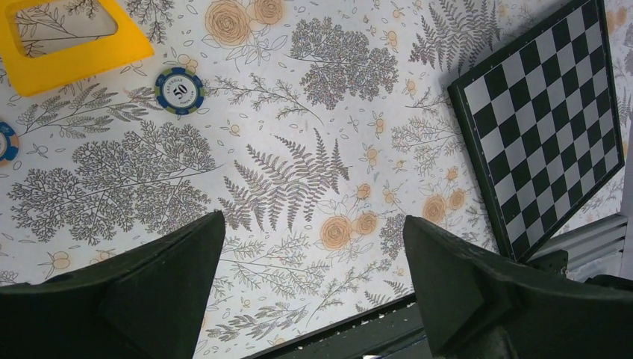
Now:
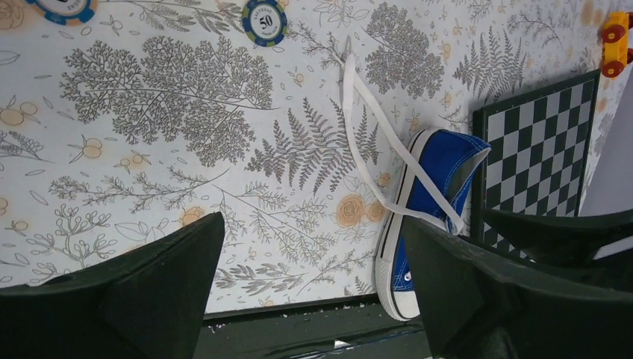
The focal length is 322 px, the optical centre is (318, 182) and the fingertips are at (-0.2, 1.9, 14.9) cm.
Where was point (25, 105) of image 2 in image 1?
out of view
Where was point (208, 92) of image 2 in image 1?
[148, 175]
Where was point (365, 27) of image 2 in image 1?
[288, 53]
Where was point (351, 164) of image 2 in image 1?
[320, 189]
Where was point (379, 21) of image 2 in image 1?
[302, 40]
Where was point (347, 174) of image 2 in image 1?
[320, 200]
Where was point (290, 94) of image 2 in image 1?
[230, 147]
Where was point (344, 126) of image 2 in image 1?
[299, 155]
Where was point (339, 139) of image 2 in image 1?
[298, 170]
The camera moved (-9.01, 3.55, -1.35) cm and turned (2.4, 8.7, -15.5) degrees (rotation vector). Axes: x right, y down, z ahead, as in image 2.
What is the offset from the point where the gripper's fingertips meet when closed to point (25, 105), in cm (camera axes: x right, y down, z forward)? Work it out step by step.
In image 1: out of view, so can't triangulate
Depth by eye ≈ 21.3 cm
Right of the camera ≈ -19.6 cm
Down from the camera ≈ -5.2 cm
From the fingertips = (right, down, depth) − fingertips = (-19.6, -5.2, 21.3) − (-0.2, 1.9, 14.9) = (-19.4, -7.1, 6.4) cm
Between the fingers? no
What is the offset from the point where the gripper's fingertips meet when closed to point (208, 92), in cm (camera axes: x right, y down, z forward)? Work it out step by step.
In image 1: (148, 175)
Lens distortion: small
Without the rotation = (148, 175) rotated by (-2.4, -8.7, 15.5) degrees = (88, 132)
Shift in x = 88 − 208 = -120 px
Pixels from centre = 88 − 318 = -230 px
Depth = (focal length × move right − pixels from centre × move ahead) ÷ shift = (322 × (-9.01) − (-230) × (-1.35)) ÷ (-120) = (-2901.22 − 310.5) ÷ (-120) = -3211.72 ÷ (-120) = 26.8 cm
Right of the camera = (x − centre x) × depth ÷ focal length = (208 − 318) × 26.8 ÷ 322 = -9.2 cm
Down from the camera = (y − centre y) × depth ÷ focal length = (92 − 182) × 26.8 ÷ 322 = -7.5 cm
From the fingertips = (right, down, depth) − fingertips = (-9.2, -7.5, 26.8) − (-0.2, 1.9, 14.9) = (-9.0, -9.4, 11.9) cm
Between the fingers? no
